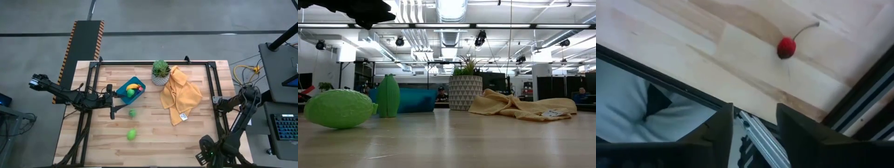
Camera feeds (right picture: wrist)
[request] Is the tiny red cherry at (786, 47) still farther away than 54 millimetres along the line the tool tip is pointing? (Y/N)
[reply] Y.
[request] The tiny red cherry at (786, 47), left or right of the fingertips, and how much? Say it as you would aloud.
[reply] Right: thirty-seven millimetres.
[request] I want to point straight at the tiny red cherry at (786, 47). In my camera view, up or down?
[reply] Up.
